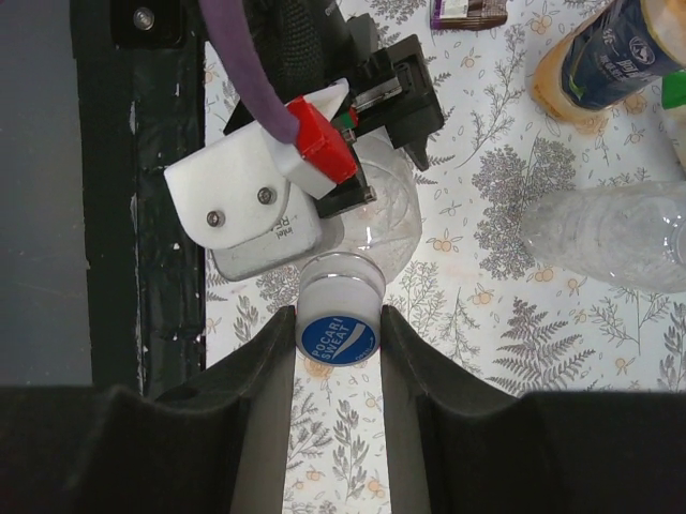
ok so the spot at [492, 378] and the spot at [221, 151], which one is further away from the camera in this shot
the spot at [492, 378]

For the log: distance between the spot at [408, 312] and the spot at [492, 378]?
about 10.2 cm

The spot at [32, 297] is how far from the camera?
about 43.4 cm

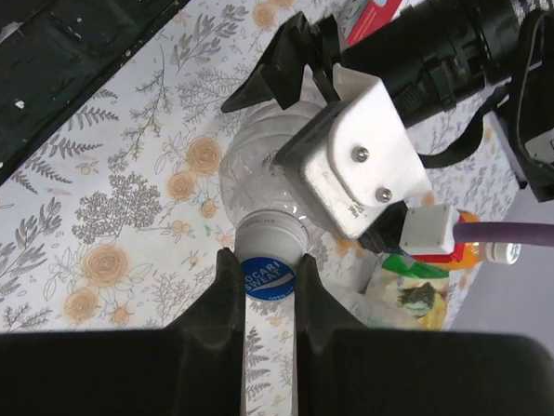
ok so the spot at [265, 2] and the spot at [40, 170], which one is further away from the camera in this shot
the spot at [265, 2]

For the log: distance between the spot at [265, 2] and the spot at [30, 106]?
about 26.7 cm

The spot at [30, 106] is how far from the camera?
about 30.5 cm

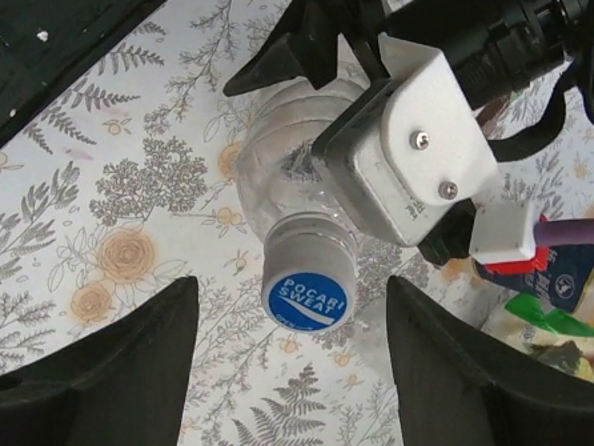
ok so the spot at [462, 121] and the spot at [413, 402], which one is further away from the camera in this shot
the spot at [462, 121]

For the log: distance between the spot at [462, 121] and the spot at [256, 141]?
about 7.6 cm

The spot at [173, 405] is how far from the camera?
about 11.9 cm

